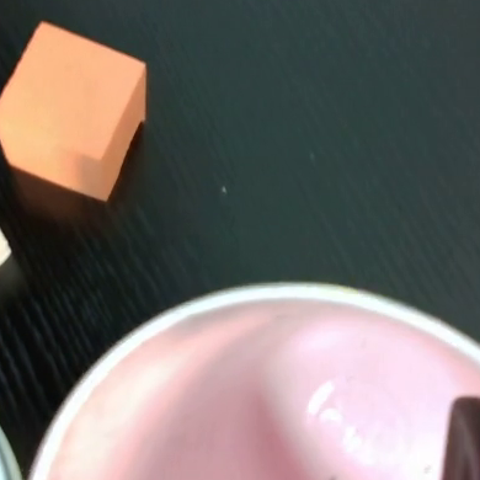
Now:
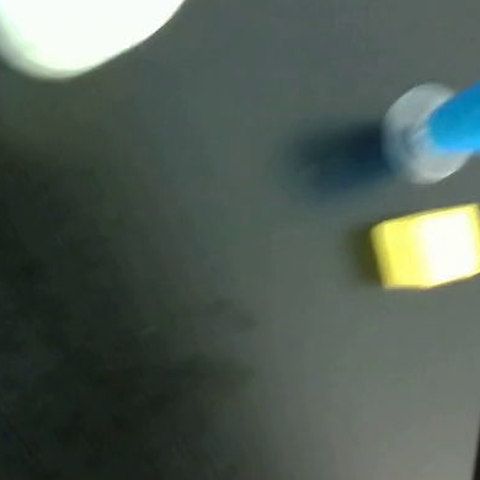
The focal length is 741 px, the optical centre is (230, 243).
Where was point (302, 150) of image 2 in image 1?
out of view
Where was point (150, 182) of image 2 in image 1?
out of view
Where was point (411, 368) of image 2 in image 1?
out of view
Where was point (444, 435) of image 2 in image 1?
out of view
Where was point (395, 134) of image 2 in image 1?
out of view
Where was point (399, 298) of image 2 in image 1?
out of view
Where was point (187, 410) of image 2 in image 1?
out of view
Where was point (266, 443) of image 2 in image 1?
out of view
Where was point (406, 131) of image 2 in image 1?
out of view
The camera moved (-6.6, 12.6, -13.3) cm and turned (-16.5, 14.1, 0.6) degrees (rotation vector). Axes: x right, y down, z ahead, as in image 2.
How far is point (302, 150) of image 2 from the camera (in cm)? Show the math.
Same point in image 1: out of view, so can't triangulate
Depth by eye ≈ 39.2 cm
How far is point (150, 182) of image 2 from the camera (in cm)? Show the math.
Same point in image 1: out of view, so can't triangulate
Depth by eye ≈ 36.2 cm
